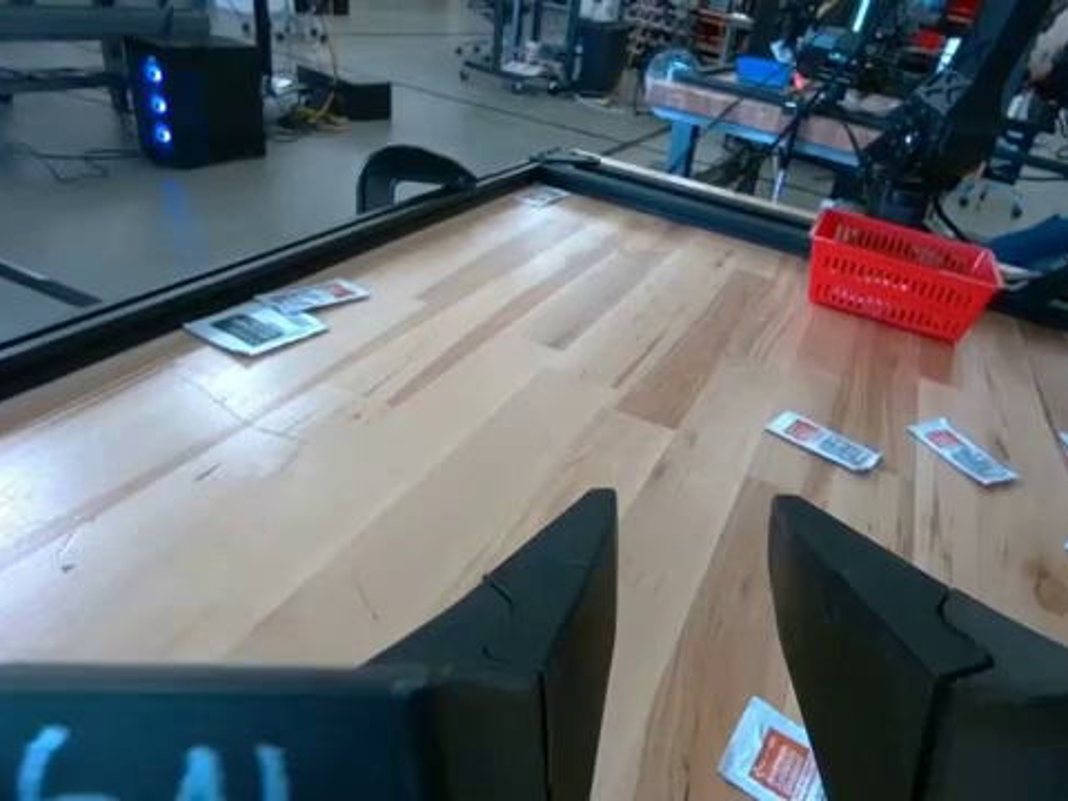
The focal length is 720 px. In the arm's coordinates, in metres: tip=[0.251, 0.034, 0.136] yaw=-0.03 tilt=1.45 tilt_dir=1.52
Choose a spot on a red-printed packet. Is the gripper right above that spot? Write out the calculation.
Red-printed packet: pixel (766, 764)
Spot straight below the gripper: below the image
Gap right in the image ≈ 0.058 m
Gap up in the image ≈ 0.070 m
Image right, in the arm's axes = (cos(yaw), sin(yaw)) = (cos(-0.03), sin(-0.03)) = (1.000, -0.030)
Image up, in the arm's axes = (-sin(yaw), cos(yaw)) = (0.030, 1.000)
Move = gap right × image right + gap up × image up = 0.058 × (1.000, -0.030) + 0.070 × (0.030, 1.000) = (0.060, 0.068) m
Target = tip + move = (0.251, 0.034) + (0.060, 0.068) = (0.311, 0.102) m
Distance to move = √(0.060² + 0.068²) = 0.091 m
Lined up (within 0.02 m)? 0.091 ≥ 0.02, so no
